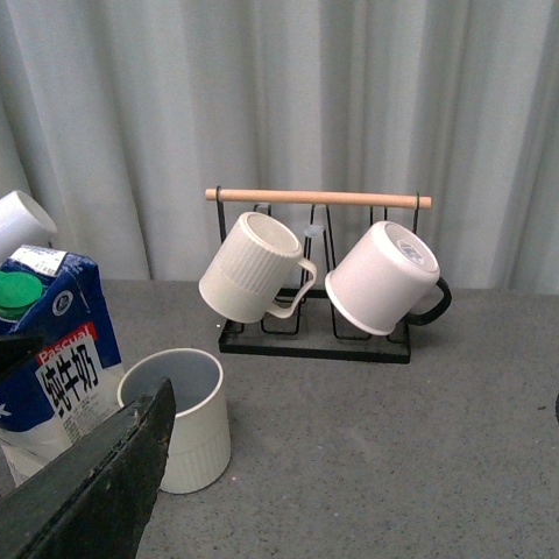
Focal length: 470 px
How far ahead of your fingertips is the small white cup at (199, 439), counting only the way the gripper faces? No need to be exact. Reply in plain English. I'd say 18 cm.
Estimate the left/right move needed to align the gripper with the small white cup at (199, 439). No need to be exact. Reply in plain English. Best guess: 10 cm left.
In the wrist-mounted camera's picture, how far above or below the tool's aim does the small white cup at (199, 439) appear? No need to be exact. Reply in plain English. The small white cup at (199, 439) is 22 cm down.
